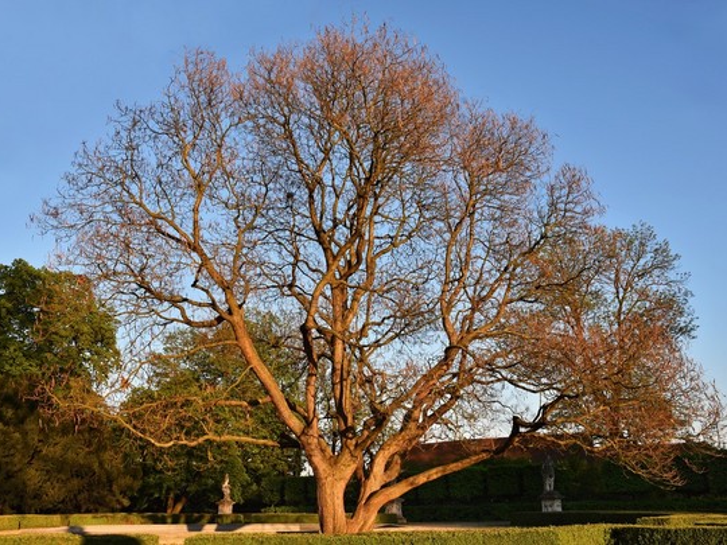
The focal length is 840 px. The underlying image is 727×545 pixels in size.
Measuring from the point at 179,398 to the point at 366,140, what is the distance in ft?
20.0

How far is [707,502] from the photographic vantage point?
31.5 metres

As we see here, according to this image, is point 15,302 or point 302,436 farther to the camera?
point 15,302

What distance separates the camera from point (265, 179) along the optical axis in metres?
17.2

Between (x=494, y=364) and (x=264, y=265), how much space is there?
505 cm

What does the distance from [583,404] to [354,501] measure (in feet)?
81.8

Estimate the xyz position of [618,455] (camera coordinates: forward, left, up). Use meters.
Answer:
(16.16, -4.92, -3.53)

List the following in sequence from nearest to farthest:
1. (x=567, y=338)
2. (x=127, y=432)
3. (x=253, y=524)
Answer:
(x=567, y=338) → (x=127, y=432) → (x=253, y=524)

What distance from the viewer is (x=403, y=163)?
1637 centimetres

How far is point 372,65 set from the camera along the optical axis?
52.7ft

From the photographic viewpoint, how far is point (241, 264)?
16.4 m

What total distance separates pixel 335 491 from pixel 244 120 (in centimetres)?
753

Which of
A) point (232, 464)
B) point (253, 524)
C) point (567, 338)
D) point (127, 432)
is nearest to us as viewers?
point (567, 338)

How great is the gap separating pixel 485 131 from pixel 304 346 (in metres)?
5.74

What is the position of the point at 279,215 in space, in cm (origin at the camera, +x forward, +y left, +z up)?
(1744, 174, 117)

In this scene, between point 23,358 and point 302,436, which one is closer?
point 302,436

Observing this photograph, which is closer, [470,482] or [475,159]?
[475,159]

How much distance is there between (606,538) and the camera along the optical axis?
17000mm

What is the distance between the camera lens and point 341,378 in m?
16.8

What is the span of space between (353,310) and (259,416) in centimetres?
2256

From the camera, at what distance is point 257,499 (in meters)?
44.6

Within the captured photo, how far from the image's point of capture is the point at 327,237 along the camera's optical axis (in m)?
17.4

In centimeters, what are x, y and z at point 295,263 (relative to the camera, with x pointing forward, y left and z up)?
(1748, 141, 20)
